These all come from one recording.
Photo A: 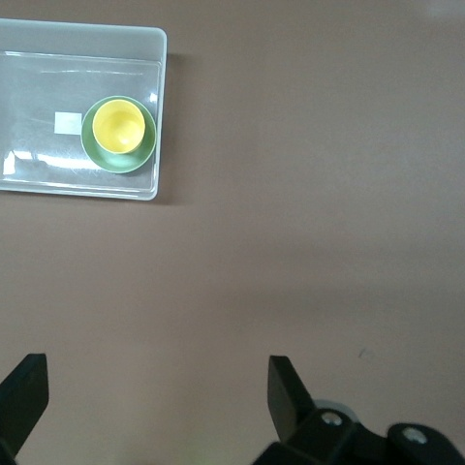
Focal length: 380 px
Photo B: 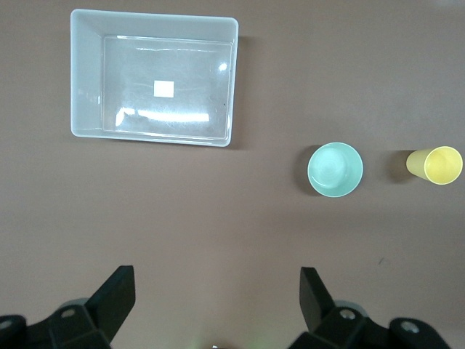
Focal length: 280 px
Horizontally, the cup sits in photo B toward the right.
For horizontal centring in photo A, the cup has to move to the right.
